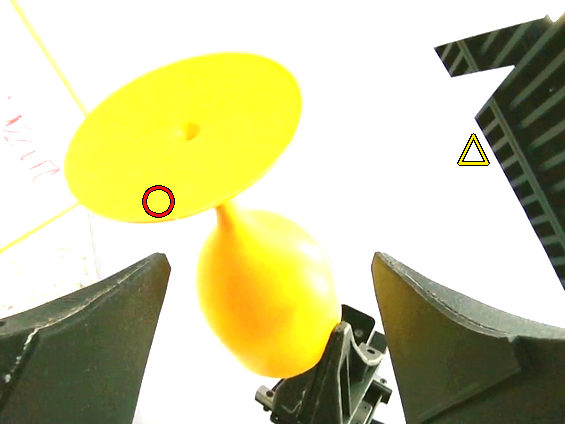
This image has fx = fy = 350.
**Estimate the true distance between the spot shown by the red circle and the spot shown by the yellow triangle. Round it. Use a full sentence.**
Measured in 3D, the distance from the spot shown by the red circle to the spot shown by the yellow triangle is 0.83m.

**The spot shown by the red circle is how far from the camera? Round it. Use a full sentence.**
The spot shown by the red circle has a depth from the camera of 0.09m.

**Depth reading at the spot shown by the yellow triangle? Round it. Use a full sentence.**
The depth of the spot shown by the yellow triangle is 0.77m.

